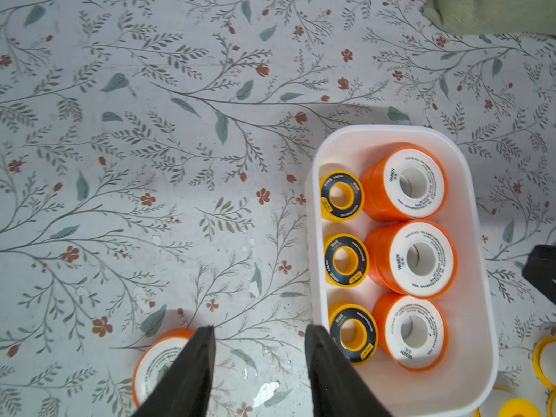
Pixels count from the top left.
After turning the picture upside down, would the black-faced yellow roll @ 353,329 end up nearer the bottom edge than the orange roll @ 404,183? no
Filling the blank in 'the orange-rimmed spool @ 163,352 is to the ___ of the orange roll @ 404,183', which word makes it true, left or right? left
If the orange roll @ 404,183 were turned to face away from the orange-rimmed spool, which way would it face in the image, left or right? right
If the picture were mirrored top-to-bottom, would the orange roll @ 404,183 then sit nearer the top edge than the orange-rimmed spool? no
